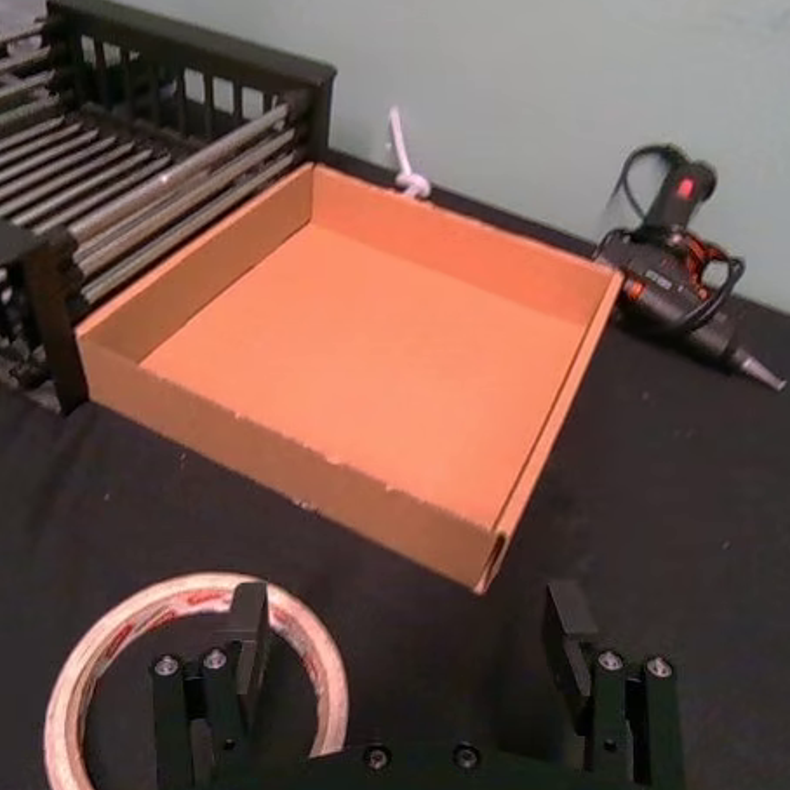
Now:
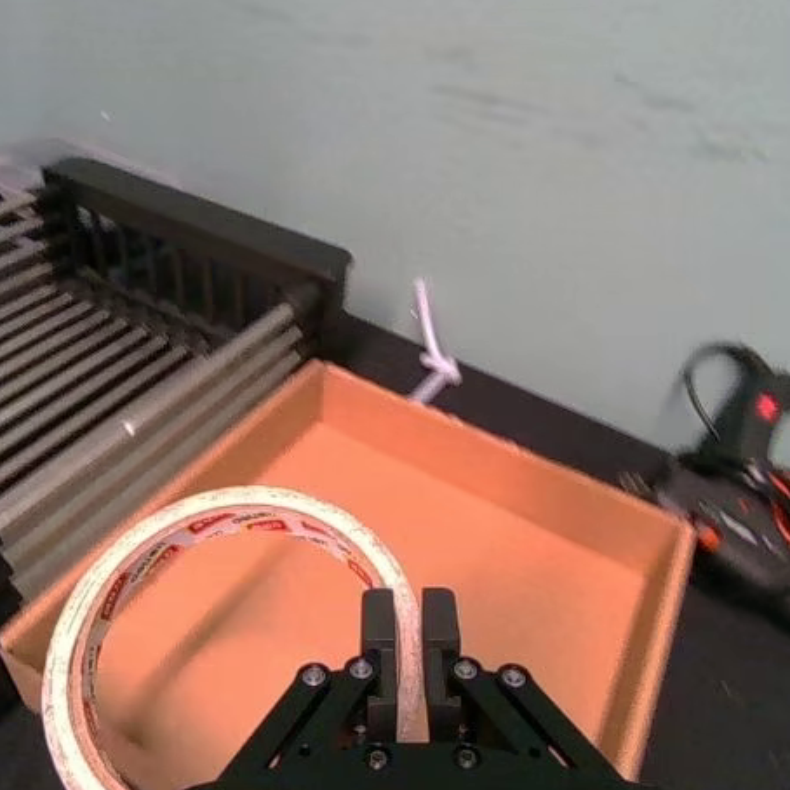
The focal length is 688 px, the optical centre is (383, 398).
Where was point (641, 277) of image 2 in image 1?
[583, 87]
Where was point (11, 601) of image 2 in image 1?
[81, 305]
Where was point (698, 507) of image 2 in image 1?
[627, 265]
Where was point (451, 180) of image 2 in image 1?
[420, 7]
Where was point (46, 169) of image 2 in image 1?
[49, 1]
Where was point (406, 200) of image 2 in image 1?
[380, 30]
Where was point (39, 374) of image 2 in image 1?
[60, 184]
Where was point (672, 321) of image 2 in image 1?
[610, 126]
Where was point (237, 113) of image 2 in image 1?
out of view
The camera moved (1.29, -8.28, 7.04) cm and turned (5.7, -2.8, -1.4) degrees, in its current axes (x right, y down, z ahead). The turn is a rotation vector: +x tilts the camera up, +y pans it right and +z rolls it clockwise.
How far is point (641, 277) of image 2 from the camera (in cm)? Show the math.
Match in image 1: (583, 87)
Lens distortion: small
Corrected for the turn = (583, 87) rotated by (-5.7, 2.8, 1.4) degrees = (618, 167)
Shift in y = 167 − 277 = -110 px
Pixels from centre = 167 − 398 = -231 px
Depth = (focal length × move down − pixels from centre × move ahead) ÷ shift = (688 × (-8.28) − (-231) × 7.04) ÷ (-110) = (-5696.64 − (-1626.24)) ÷ (-110) = -4070.4 ÷ (-110) = 37.0 cm
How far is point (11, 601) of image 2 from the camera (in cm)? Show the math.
Match in image 1: (81, 305)
Lens distortion: small
Corrected for the turn = (81, 305) rotated by (-5.7, 2.8, 1.4) degrees = (124, 368)
Shift in y = 368 − 601 = -233 px
Pixels from centre = 368 − 398 = -30 px
Depth = (focal length × move down − pixels from centre × move ahead) ÷ shift = (688 × (-8.28) − (-30) × 7.04) ÷ (-233) = (-5696.64 − (-211.2)) ÷ (-233) = -5485.44 ÷ (-233) = 23.5 cm
